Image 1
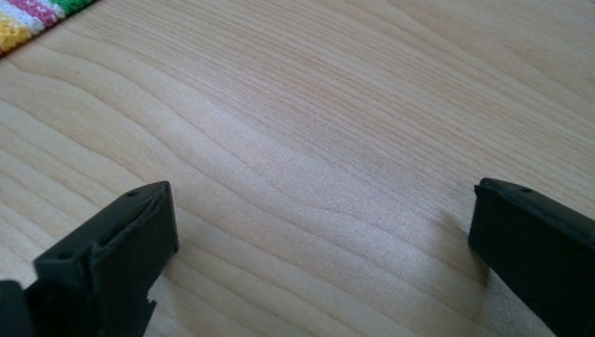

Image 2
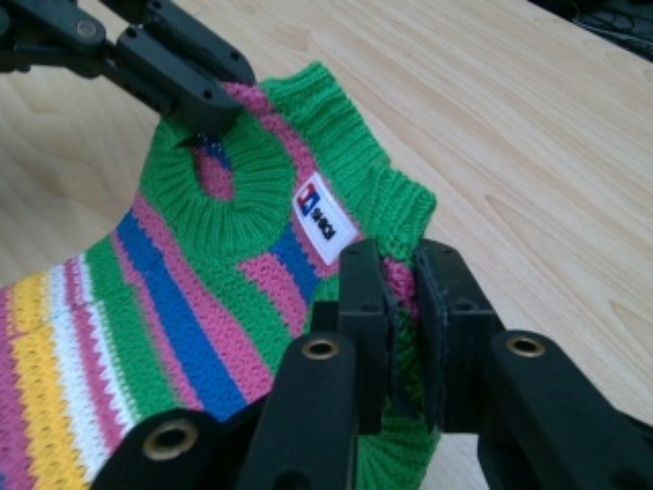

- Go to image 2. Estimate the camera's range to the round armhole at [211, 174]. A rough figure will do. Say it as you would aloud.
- nineteen centimetres
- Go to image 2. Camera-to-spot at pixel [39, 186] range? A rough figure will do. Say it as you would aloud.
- twenty-five centimetres
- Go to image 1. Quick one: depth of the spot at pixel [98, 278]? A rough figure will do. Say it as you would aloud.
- five centimetres
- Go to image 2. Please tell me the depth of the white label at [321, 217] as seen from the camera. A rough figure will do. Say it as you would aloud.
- fourteen centimetres
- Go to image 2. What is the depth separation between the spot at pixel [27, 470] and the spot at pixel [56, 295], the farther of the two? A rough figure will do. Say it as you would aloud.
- four centimetres
